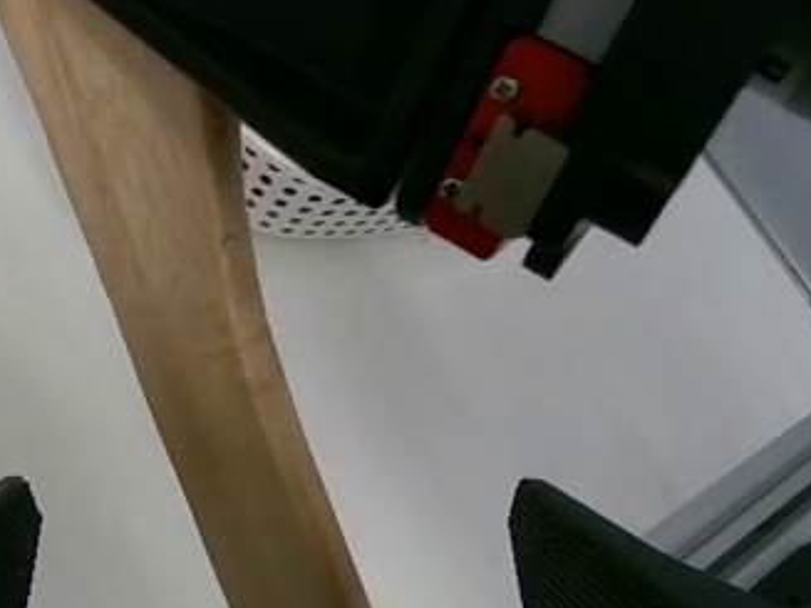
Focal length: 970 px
side-to-side offset of the white basket at [311, 207] from fingertips
Answer in millimeters.
For the fingers to line up with the white basket at [311, 207], the hand should shift 10 millimetres right.
Along the approach axis only, how far from the fingertips to the white basket at [311, 207] in millimeters?
For the fingertips to be even with the white basket at [311, 207], the arm must advance 258 millimetres.
